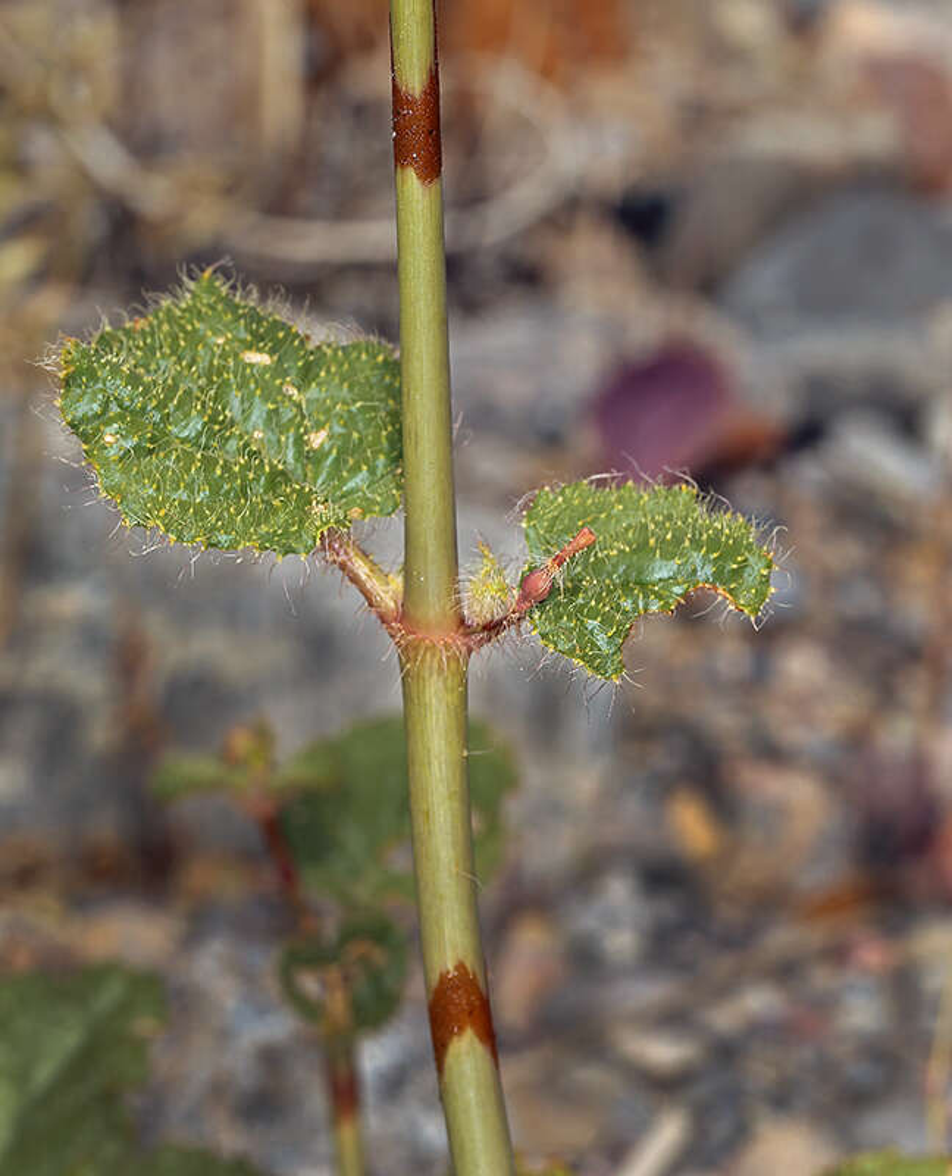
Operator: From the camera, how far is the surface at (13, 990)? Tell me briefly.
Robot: 0.303 m from the camera.
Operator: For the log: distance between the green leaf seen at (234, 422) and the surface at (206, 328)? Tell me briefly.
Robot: About 0.010 m, straight-line.
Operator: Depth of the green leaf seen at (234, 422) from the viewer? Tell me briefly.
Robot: Approximately 0.208 m.
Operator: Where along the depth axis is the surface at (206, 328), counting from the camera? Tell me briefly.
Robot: About 0.211 m.
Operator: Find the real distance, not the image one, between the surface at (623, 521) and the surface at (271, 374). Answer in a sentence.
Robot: They're about 0.034 m apart.
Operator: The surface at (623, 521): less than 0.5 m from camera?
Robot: yes
